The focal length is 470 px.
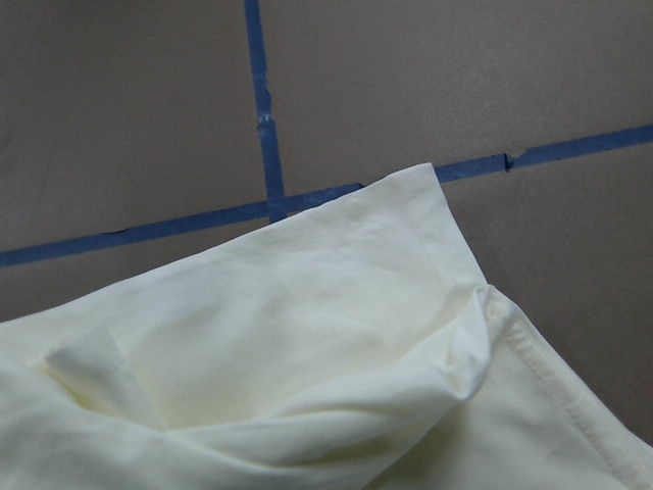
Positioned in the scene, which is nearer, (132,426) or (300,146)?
(132,426)

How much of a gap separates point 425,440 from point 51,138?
0.29 m

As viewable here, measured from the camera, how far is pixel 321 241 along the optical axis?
234 mm

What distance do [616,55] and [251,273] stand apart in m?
0.23

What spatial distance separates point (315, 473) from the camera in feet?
0.59

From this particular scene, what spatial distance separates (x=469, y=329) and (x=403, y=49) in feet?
0.58

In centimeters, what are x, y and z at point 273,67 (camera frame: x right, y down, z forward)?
(-3.4, -11.1, 29.7)

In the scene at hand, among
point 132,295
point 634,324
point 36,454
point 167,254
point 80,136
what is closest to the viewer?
point 36,454

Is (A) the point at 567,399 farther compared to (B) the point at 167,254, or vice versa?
(B) the point at 167,254

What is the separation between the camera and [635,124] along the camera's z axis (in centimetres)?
24.7

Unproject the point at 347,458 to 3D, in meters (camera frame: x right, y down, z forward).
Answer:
(0.008, 0.084, 0.184)

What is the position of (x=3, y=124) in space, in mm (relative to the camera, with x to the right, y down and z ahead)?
(-218, -80, 315)

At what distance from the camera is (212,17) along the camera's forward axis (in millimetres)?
322

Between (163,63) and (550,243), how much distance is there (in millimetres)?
261

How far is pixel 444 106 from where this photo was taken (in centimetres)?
26.8

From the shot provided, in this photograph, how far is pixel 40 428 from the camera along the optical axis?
0.18 meters

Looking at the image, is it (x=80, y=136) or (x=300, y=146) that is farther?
(x=80, y=136)

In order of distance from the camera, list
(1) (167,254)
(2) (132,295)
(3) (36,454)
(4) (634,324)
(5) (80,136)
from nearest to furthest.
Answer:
1. (3) (36,454)
2. (4) (634,324)
3. (2) (132,295)
4. (1) (167,254)
5. (5) (80,136)

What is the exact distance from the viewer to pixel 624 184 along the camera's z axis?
0.24 meters

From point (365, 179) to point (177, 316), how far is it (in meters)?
0.12

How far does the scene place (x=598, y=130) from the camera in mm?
249

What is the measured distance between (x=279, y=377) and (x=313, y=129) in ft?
0.47

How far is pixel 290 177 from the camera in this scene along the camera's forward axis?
10.47 inches
